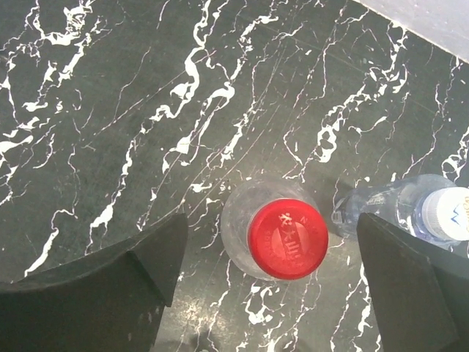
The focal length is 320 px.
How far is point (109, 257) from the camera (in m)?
0.092
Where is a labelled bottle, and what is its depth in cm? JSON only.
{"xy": [436, 209], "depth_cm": 18.6}
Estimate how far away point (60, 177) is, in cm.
32.6
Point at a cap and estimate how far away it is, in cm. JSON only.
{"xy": [287, 234], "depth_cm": 12.2}
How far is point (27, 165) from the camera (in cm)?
32.2
